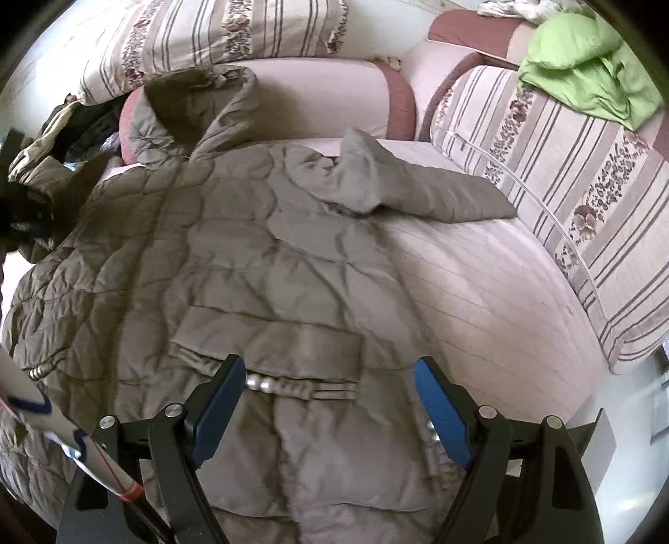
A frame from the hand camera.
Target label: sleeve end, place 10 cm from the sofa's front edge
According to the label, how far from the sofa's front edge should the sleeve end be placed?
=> 10 cm
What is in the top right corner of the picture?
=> It is a crumpled piece of bright green fabric.
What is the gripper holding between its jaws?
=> Nothing, they are open
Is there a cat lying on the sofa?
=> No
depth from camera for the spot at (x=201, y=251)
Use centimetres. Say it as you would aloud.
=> Twenty-three centimetres.
